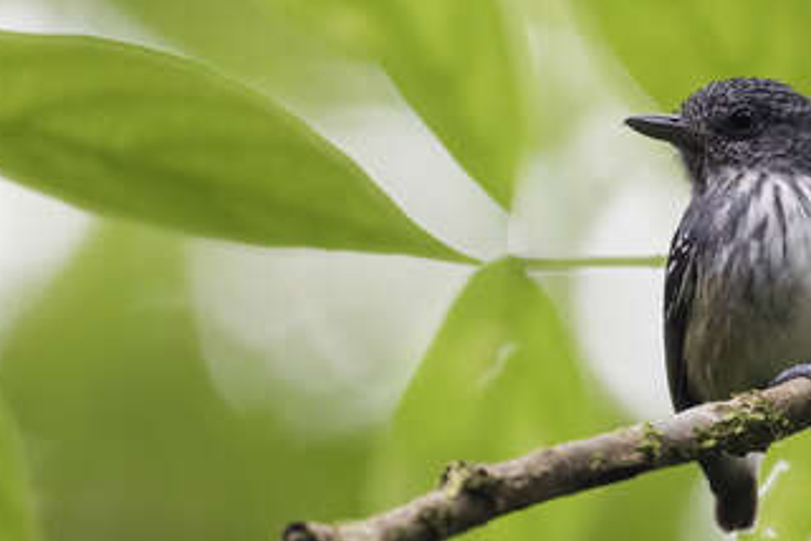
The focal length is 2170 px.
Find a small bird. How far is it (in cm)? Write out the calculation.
Location: (759, 256)
Edges: (749, 524), (769, 79)
Span in the image = sqrt((769 - 749)^2 + (524 - 79)^2) = 445 px
True span ≈ 9.0 cm
Depth = focal length * true span / span in the image = 2170 * 9.0 / 445 = 43.9 cm
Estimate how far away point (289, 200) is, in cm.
26.5
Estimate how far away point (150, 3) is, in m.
0.521
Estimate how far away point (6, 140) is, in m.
0.259
